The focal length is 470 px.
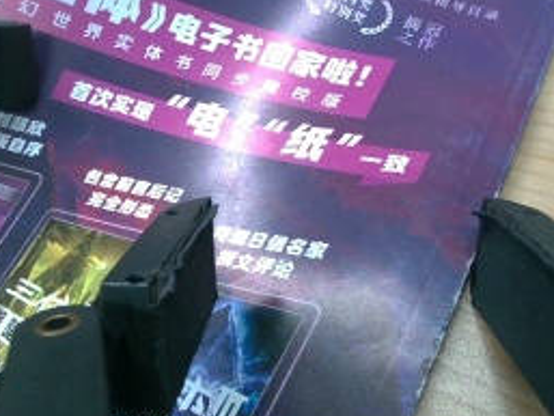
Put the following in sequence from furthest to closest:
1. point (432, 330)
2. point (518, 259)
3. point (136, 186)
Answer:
point (136, 186) > point (432, 330) > point (518, 259)

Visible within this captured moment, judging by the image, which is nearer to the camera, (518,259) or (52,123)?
(518,259)

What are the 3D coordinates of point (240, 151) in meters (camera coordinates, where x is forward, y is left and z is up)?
(0.137, 0.010, 0.016)

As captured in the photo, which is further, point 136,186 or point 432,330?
point 136,186

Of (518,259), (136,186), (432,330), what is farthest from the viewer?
(136,186)

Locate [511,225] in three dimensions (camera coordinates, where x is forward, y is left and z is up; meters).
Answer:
(0.075, -0.039, -0.003)

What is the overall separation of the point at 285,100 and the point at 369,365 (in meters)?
0.083

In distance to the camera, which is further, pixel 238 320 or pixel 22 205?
pixel 22 205

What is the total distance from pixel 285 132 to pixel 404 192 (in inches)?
1.60

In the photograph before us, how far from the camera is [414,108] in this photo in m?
0.127

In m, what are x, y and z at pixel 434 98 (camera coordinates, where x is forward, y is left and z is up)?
(0.127, -0.044, 0.031)

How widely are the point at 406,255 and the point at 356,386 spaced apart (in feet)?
0.100

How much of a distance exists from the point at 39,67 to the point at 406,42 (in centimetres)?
11.8

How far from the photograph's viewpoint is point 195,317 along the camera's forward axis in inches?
3.28

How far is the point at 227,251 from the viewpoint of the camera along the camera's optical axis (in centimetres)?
11.9

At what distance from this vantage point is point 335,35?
151mm

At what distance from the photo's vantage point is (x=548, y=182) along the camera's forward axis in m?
0.111

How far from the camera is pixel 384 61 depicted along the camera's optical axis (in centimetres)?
14.0

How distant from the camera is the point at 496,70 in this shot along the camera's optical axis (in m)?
0.126

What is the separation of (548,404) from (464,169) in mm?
61

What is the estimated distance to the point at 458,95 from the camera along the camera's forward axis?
12.5 centimetres

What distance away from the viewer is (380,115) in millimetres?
129

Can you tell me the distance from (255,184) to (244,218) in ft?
0.036
